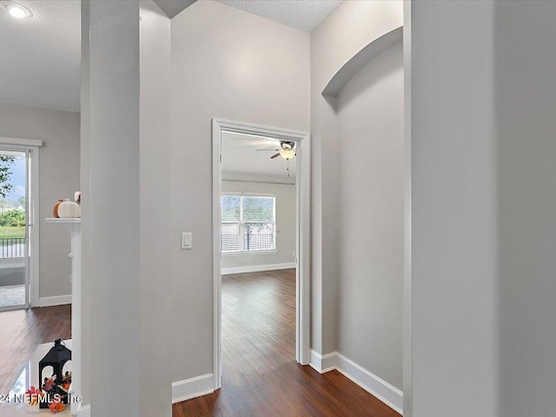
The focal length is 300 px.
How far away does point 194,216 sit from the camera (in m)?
2.26

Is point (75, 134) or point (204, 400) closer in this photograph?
point (204, 400)

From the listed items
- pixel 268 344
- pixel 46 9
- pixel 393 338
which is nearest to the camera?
pixel 393 338

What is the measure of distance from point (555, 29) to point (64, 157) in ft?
18.5

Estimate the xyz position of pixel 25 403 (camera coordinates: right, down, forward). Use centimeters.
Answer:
(-174, 135, 215)

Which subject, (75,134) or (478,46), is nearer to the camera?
(478,46)

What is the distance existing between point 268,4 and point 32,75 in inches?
117

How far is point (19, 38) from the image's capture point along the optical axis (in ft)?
9.30

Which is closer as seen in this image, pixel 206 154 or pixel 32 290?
pixel 206 154

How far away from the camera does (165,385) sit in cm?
163

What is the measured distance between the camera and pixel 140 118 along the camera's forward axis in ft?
4.86

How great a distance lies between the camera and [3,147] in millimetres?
4313

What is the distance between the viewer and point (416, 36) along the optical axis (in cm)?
29

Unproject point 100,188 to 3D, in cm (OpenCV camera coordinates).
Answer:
(-79, -9, 137)

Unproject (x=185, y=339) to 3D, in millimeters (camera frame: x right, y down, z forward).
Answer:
(-663, 938, 2192)

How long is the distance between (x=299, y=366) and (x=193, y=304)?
1.13m

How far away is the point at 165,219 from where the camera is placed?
1.64 m

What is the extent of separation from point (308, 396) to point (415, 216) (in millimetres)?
2349

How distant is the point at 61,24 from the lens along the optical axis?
8.66ft

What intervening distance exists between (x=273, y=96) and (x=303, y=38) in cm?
67

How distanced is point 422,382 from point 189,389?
234 cm

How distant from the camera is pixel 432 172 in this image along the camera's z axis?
28 centimetres

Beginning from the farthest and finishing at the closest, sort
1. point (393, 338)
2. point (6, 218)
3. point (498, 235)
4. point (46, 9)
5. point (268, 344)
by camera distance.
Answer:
point (6, 218) → point (268, 344) → point (46, 9) → point (393, 338) → point (498, 235)
